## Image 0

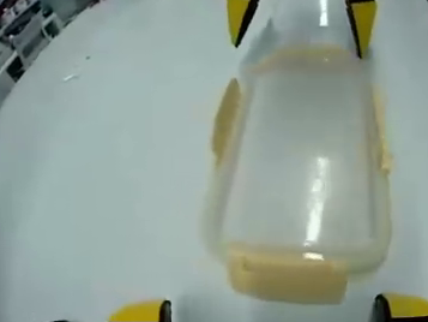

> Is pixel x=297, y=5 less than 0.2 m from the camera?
Nope.
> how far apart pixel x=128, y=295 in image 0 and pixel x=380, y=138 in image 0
0.206 m.
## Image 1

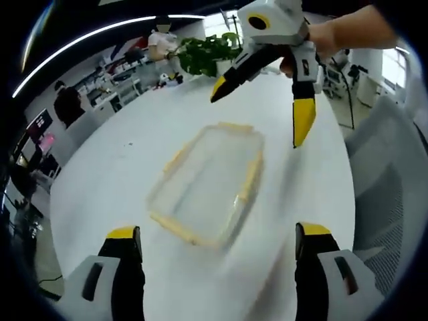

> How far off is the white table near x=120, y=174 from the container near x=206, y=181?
0.241 m.
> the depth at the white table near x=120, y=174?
0.308 m.
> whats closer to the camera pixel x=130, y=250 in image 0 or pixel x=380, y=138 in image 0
Pixel x=380, y=138 in image 0.
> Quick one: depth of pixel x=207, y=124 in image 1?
0.382 m.
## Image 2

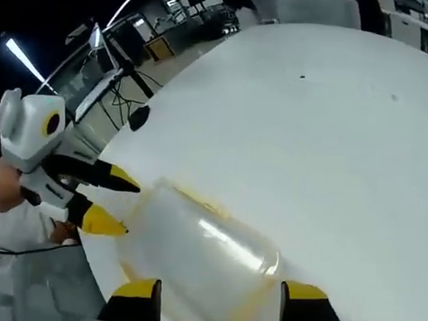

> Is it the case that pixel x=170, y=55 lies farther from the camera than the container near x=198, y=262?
Yep.
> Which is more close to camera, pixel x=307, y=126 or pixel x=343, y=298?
Pixel x=343, y=298.
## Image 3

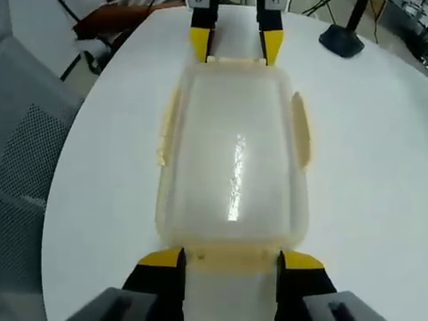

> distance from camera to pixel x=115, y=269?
0.121 m.
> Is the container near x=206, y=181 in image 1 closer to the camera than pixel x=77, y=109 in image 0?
Yep.
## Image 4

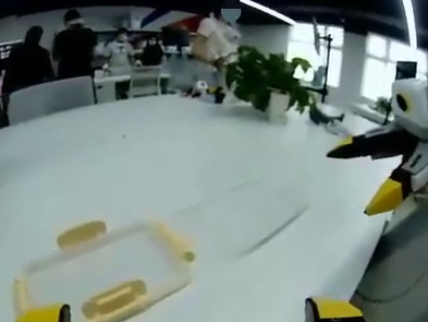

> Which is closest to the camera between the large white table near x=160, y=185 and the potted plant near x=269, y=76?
The large white table.
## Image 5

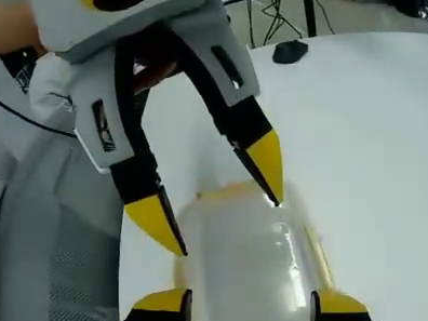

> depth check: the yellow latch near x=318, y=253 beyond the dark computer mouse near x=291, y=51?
Nope.
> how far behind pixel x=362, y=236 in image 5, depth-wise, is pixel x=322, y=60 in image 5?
0.230 m.
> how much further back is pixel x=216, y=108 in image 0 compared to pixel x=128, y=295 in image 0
0.063 m.
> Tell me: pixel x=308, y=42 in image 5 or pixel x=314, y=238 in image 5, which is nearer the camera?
Pixel x=314, y=238 in image 5.
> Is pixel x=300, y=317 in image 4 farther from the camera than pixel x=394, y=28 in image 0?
Nope.
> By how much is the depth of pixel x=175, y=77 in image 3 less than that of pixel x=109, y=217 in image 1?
0.031 m.
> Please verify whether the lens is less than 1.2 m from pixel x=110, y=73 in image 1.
Nope.
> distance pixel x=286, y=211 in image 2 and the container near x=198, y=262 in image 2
0.126 m.
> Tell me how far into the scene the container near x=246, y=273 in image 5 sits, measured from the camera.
0.212 m.
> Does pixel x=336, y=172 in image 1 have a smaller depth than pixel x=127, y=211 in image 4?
Yep.
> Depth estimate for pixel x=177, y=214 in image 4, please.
0.309 m.
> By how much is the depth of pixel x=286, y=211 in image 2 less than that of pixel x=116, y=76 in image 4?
2.410 m.
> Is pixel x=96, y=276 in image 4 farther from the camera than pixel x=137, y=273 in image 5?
Nope.
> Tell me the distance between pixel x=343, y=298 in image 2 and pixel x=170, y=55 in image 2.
4.713 m.
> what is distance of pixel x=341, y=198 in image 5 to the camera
0.225 m.
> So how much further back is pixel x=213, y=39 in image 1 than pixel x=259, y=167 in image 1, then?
0.267 m.
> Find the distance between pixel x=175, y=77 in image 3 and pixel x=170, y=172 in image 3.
0.110 m.
